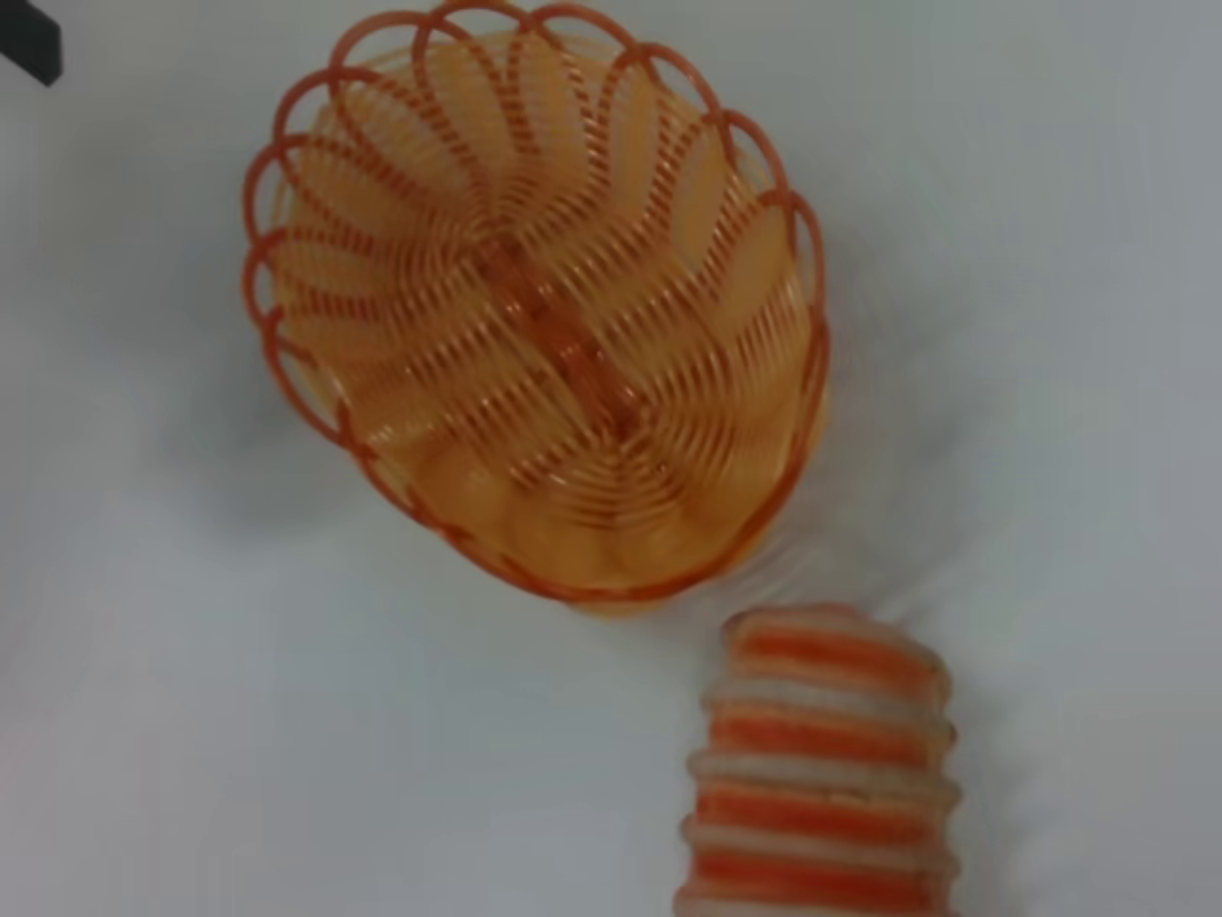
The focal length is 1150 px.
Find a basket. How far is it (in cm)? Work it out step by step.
Position in the image: (531, 281)
Opposite edges: (370, 480), (720, 107)
Size in pixels = sqrt((720 - 370)^2 + (480 - 107)^2) = 511 px
True size ≈ 13.3 cm
Distance from the camera = focal length * true size / size in pixels = 1150 * 13.3 / 511 = 29.9 cm
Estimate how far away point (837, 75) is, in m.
0.350
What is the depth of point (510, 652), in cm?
30.6
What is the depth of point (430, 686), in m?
0.306
